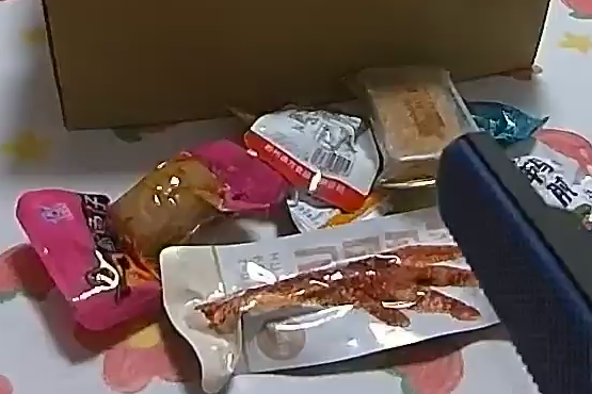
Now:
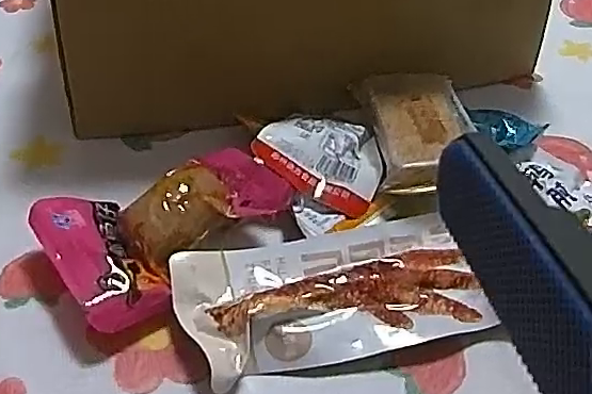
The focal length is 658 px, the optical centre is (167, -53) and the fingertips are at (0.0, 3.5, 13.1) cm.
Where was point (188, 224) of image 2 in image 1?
[179, 219]
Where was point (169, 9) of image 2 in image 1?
out of view
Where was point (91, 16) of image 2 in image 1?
[81, 4]
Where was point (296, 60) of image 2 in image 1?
[290, 50]
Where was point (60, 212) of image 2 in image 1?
[48, 205]
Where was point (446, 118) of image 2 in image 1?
[444, 111]
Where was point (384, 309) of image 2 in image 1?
[380, 306]
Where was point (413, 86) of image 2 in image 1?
[410, 78]
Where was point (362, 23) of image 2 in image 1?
[357, 13]
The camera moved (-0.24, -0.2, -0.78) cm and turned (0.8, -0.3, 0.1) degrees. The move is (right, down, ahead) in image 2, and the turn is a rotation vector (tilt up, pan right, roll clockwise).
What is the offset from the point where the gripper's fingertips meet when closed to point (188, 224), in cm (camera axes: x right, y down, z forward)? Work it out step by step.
Same point in image 1: (179, 219)
Lens distortion: too large to triangulate
Depth ≈ 27.3 cm
Right of the camera ≈ 0.9 cm
Down from the camera ≈ 12.3 cm
Offset = (right, down, depth) − fingertips = (0.9, 12.3, 27.3) − (0.0, 3.5, 13.1) = (0.9, 8.8, 14.2) cm
If I closed now, would that point be between the fingertips? no
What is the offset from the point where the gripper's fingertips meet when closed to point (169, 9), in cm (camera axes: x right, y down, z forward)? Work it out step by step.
Same point in image 1: out of view, so can't triangulate
Depth ≈ 33.9 cm
Right of the camera = (x − centre x) × depth / focal length = (169 − 167) × 33.9 / 658 = 0.1 cm
Down from the camera = (y − centre y) × depth / focal length = (9 − (-53)) × 33.9 / 658 = 3.2 cm
Offset = (right, down, depth) − fingertips = (0.1, 3.2, 33.9) − (0.0, 3.5, 13.1) = (0.1, -0.3, 20.8) cm
If I closed now, would that point be between the fingertips? no
